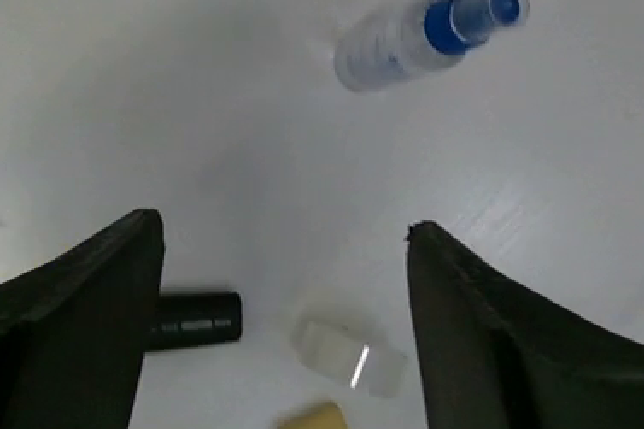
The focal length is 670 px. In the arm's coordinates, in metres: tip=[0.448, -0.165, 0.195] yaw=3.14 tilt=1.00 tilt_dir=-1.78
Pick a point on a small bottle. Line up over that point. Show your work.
Small bottle: at (400, 43)
Where the gripper would land: (180, 222)
Offset right in the image ≈ 0.079 m
Offset up in the image ≈ 0.075 m
Image right, in the arm's axes = (cos(yaw), sin(yaw)) = (cos(3.14), sin(3.14)) = (-1.000, 0.002)
Image up, in the arm's axes = (-sin(yaw), cos(yaw)) = (-0.002, -1.000)
Move = offset right · image right + offset up · image up = 0.079 · (-1.000, 0.002) + 0.075 · (-0.002, -1.000) = (-0.079, -0.075) m
Target = tip + move = (0.448, -0.165) + (-0.079, -0.075) = (0.369, -0.240) m
Length of the move = √((-0.079)² + (-0.075)²) = 0.109 m
Lined up before moving (within 0.02 m)? 0.109 ≥ 0.02, so no
